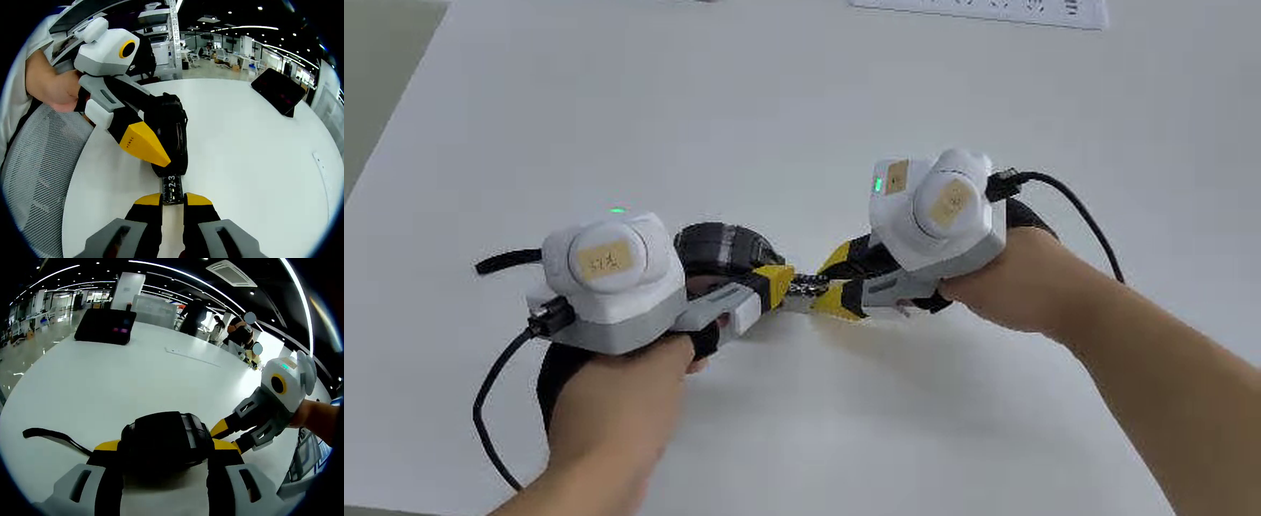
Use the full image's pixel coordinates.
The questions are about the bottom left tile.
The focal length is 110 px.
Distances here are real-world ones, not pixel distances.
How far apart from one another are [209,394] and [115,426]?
24.9 cm

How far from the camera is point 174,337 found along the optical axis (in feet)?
2.413

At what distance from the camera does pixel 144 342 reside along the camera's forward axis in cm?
46.6

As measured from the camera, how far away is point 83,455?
0.096 meters

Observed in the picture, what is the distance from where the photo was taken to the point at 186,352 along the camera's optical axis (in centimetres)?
53.3

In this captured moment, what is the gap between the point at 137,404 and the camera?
0.662ft

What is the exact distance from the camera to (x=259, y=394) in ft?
0.447

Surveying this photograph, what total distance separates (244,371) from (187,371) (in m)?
0.692

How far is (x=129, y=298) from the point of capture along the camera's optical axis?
312.8 centimetres

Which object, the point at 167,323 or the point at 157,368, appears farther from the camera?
the point at 167,323

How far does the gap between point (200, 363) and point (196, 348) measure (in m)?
0.269

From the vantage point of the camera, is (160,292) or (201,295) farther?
(160,292)

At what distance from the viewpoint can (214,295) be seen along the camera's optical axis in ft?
11.702

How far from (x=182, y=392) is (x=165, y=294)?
6.817 m

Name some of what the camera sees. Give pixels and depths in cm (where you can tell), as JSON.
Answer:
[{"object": "case", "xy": [160, 443], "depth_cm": 7.3}, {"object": "black cord", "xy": [52, 435]}]

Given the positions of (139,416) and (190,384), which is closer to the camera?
(139,416)

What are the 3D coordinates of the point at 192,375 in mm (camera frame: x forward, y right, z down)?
(357, 75, -39)

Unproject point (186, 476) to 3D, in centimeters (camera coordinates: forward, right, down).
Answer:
(12.4, 2.5, 12.5)
